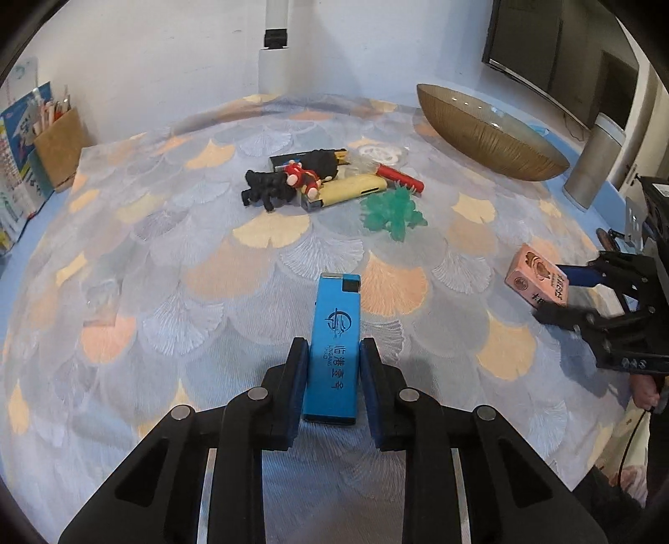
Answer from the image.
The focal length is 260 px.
Estimate, in the real 3D scene, the distance from the surface at 145,404 to the surface at 229,155.
[A] 24.0 cm
[B] 11.6 cm
A
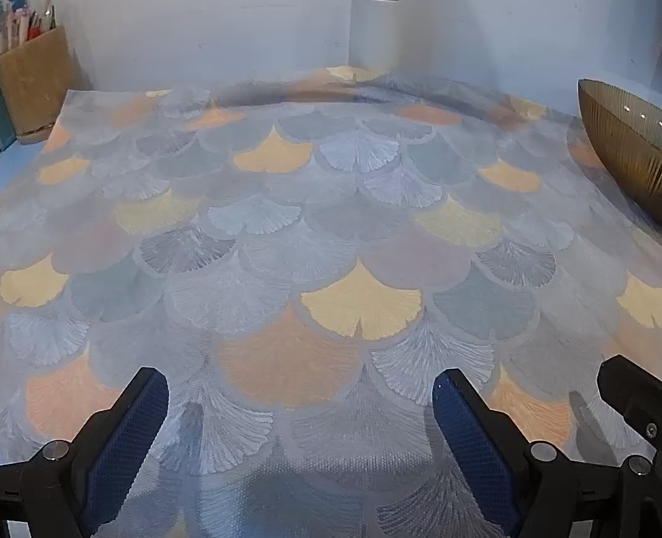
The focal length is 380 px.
Estimate, in the real 3D scene, the distance from the surface at 76,423 to the surface at 278,142.
[A] 35.8 cm
[B] 56.3 cm
[C] 22.7 cm
[D] 88.7 cm
C
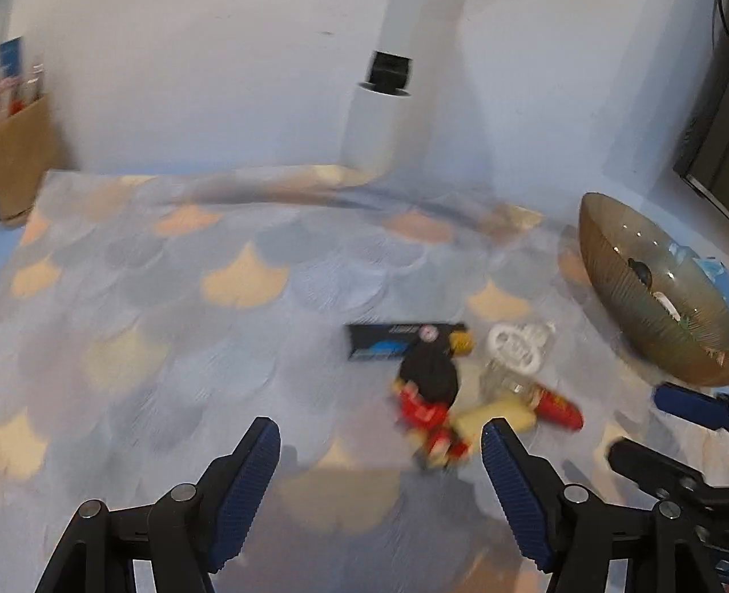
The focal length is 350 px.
Estimate, in the real 3D scene, the distance from the surface at 438,335 to the surface at 591,76.
[A] 36.0 cm
[B] 79.2 cm
A
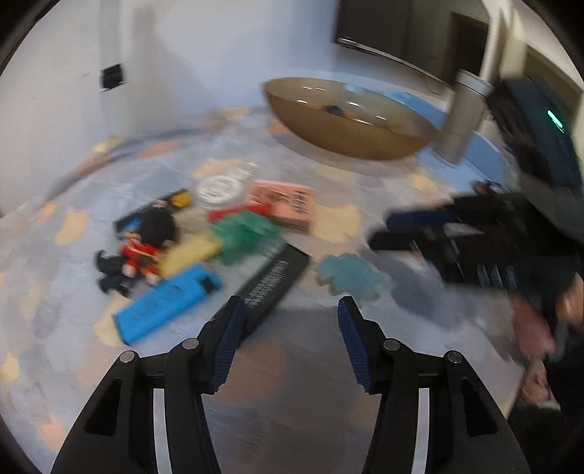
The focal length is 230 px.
Estimate, in the real 3D scene, the distance from the surface at 282,421 to the surface at 218,164.
[A] 13.5 cm
[B] 25.4 cm
B
